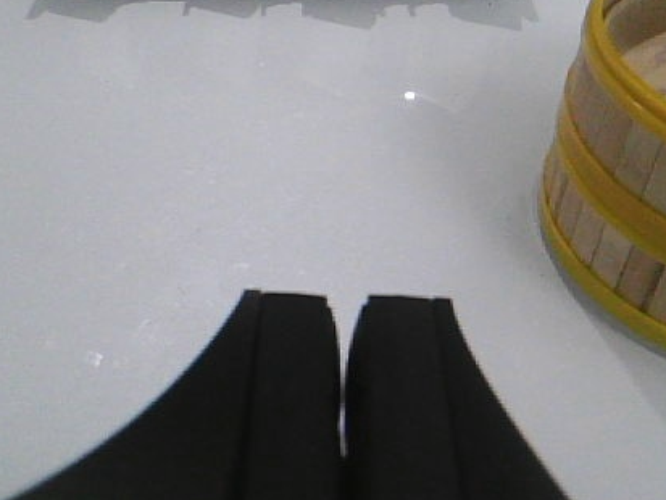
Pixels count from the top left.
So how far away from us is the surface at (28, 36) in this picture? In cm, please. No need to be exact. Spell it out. Sixty centimetres.
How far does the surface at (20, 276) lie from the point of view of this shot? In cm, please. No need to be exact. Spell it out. Forty-four centimetres.
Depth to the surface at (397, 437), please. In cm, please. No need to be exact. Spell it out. Eight centimetres.
